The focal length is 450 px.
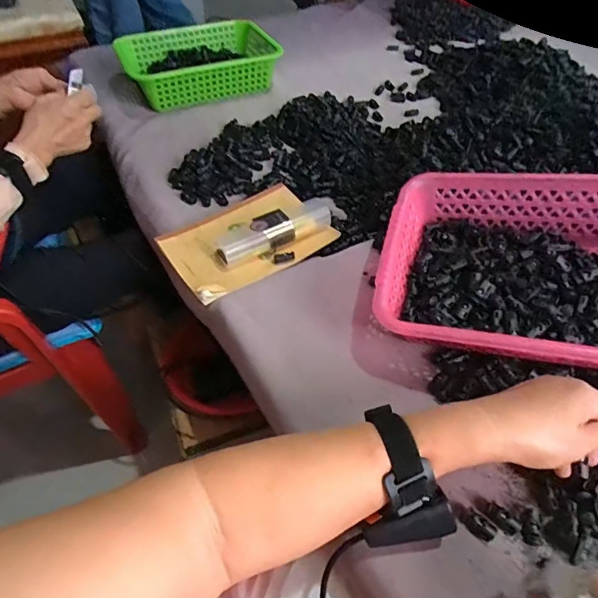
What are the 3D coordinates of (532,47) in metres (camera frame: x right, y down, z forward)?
(0.463, -0.498, 0.883)

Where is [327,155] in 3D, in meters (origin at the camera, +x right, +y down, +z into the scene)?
(0.045, -0.228, 0.710)

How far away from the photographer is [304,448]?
314 millimetres

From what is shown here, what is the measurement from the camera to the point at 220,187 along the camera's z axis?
27.08 inches

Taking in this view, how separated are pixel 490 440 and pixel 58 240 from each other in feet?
2.793

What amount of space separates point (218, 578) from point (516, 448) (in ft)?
0.715

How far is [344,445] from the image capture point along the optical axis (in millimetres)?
316

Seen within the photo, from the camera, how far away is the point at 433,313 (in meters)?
0.452

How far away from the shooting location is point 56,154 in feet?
2.062

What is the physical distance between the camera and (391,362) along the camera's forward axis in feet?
1.551

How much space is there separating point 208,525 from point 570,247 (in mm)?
449

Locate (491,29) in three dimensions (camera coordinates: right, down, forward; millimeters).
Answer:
(485, -678, 1125)

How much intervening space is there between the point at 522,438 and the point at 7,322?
63.4cm

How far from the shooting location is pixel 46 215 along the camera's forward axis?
2.671 feet

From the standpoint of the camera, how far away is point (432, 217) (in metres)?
0.558

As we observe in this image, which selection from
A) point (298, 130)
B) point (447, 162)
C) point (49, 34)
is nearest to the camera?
point (447, 162)

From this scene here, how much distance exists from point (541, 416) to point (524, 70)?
2.627ft

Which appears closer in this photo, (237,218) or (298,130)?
(237,218)

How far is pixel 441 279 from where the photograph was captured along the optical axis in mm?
477

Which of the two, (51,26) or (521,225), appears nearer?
(521,225)

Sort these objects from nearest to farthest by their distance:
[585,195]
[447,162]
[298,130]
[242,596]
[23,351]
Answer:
[242,596] → [585,195] → [447,162] → [23,351] → [298,130]

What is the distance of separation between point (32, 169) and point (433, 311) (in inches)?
20.78
